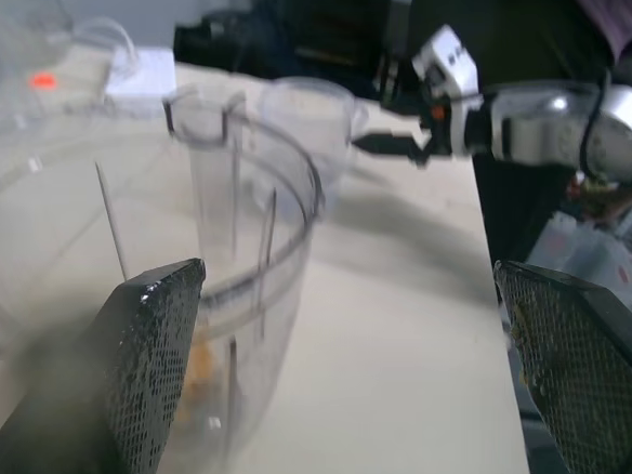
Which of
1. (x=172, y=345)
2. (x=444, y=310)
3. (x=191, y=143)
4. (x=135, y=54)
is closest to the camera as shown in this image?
(x=172, y=345)

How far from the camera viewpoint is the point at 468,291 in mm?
382

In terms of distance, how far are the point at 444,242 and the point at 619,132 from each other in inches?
6.75

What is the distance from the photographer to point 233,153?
20.8 centimetres

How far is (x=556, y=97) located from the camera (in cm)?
36.3

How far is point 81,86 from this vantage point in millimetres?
586

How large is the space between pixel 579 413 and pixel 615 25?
840 millimetres

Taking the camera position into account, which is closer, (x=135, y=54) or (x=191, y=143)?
(x=191, y=143)

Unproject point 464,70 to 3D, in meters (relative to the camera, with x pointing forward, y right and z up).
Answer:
(0.391, 0.136, 0.152)

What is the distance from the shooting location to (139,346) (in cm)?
6.3

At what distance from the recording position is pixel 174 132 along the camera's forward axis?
206 mm

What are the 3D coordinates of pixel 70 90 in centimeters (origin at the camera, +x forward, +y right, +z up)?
(57.1, -33.2, 19.9)

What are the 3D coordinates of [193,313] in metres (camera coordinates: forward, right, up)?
(0.093, -0.027, -0.017)

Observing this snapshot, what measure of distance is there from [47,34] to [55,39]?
15 mm

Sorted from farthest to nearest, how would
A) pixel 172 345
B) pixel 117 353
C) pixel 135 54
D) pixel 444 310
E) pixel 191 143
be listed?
pixel 135 54 > pixel 444 310 > pixel 191 143 > pixel 172 345 > pixel 117 353

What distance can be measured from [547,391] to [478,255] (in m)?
0.367

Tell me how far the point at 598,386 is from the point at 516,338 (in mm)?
26

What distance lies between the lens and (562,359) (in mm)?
74

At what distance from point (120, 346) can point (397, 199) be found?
17.27 inches

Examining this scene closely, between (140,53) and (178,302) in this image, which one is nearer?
(178,302)

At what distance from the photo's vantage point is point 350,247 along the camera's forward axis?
402mm

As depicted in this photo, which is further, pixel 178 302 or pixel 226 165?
pixel 226 165

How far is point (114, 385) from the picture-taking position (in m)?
0.056
